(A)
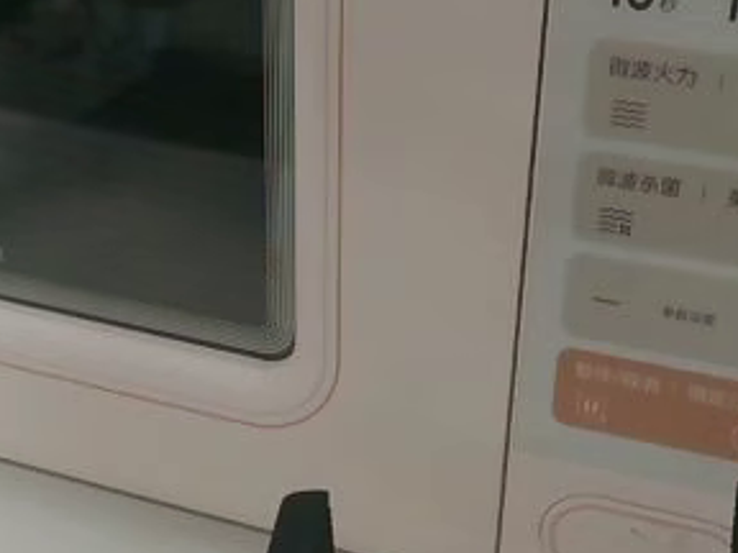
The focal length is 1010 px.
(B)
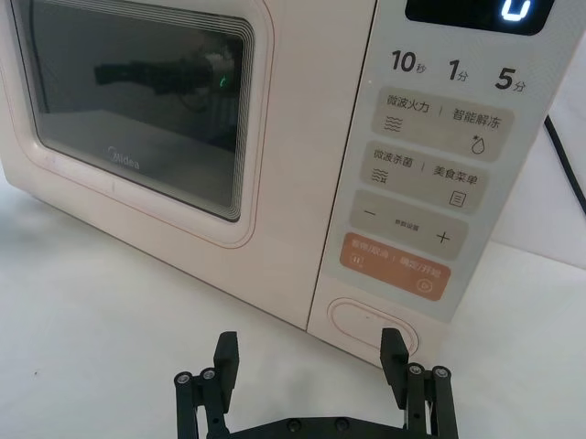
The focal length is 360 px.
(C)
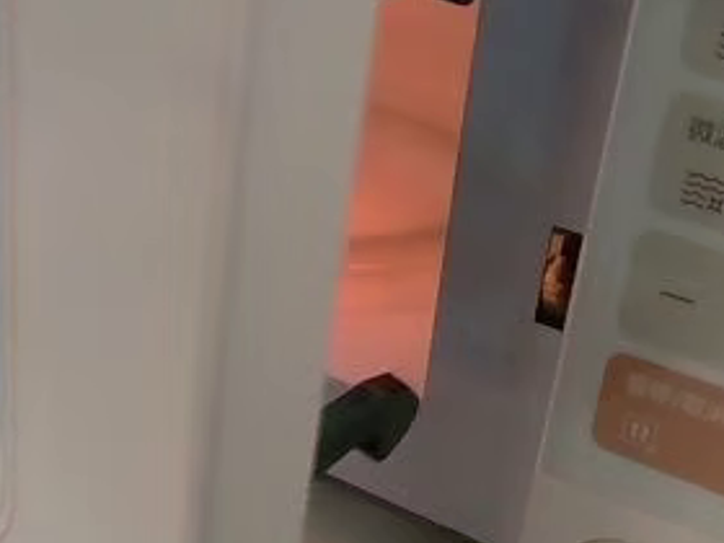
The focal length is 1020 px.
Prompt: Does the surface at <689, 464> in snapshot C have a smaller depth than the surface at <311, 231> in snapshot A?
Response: Yes.

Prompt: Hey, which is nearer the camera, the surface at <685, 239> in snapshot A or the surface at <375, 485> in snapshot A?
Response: surface at <685, 239> in snapshot A

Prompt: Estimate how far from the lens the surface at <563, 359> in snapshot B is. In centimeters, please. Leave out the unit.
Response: 27.7

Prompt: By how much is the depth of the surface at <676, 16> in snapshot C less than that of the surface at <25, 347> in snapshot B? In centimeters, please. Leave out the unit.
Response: 5.2

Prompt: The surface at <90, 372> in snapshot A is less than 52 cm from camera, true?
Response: Yes.

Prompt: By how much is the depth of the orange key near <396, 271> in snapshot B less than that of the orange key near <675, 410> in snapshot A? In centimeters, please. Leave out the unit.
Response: 4.8

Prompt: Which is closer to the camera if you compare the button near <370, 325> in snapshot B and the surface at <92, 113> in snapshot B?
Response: button near <370, 325> in snapshot B

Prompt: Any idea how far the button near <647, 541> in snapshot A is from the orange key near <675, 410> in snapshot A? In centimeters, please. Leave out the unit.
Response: 4.2

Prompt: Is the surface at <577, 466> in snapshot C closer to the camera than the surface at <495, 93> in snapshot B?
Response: No.

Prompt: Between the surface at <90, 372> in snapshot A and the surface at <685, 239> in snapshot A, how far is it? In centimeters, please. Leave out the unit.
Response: 18.5

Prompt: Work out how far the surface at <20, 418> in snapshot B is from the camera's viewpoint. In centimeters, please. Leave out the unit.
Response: 18.7

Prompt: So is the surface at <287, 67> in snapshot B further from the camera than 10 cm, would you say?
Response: Yes.

